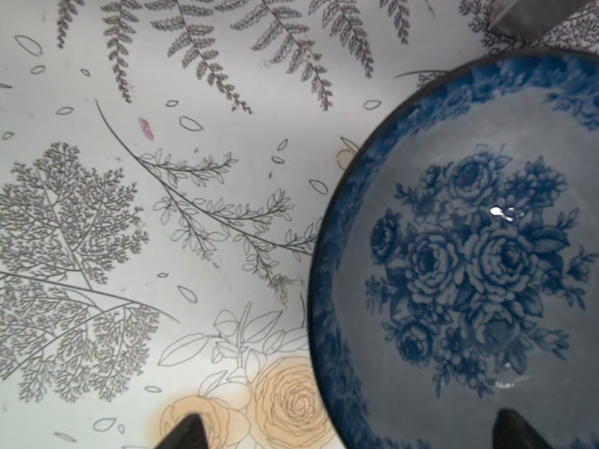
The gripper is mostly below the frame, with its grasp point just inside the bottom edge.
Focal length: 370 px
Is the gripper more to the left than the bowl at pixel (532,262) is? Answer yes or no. Yes
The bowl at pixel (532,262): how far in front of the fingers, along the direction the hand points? About 0.052 metres, forward only.
